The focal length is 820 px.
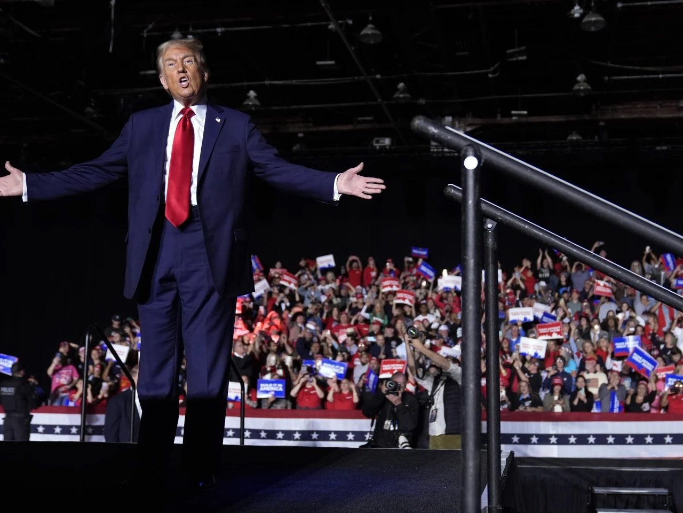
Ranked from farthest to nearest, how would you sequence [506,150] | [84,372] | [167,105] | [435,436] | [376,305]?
[506,150] > [376,305] > [435,436] > [84,372] > [167,105]

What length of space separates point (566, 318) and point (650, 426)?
320cm

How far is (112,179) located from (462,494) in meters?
1.73

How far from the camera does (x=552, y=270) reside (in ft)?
43.3

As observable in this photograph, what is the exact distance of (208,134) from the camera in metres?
2.56

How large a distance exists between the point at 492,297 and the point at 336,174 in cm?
58

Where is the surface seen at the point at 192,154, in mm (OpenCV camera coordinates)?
(-463, -317, 2534)

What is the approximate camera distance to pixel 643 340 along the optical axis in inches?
398

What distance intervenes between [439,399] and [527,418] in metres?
1.27

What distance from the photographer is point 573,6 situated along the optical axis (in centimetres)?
995

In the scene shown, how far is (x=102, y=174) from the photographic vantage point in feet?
8.62

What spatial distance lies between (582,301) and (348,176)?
10139 millimetres

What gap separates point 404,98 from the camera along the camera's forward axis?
1189cm

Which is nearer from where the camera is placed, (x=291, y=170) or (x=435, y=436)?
(x=291, y=170)

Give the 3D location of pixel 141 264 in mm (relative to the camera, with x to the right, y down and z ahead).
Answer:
(-596, 25, 2439)

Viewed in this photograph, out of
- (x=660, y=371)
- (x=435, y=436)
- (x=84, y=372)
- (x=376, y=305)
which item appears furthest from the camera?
(x=376, y=305)

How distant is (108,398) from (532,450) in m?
4.87

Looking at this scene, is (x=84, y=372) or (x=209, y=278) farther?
(x=84, y=372)

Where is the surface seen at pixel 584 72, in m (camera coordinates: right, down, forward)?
(3.57, -2.70, 11.98)

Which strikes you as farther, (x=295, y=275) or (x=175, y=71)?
(x=295, y=275)

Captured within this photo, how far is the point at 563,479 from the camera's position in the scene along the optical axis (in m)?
4.37

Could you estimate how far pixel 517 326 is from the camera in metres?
10.9

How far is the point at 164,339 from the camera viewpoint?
8.19ft
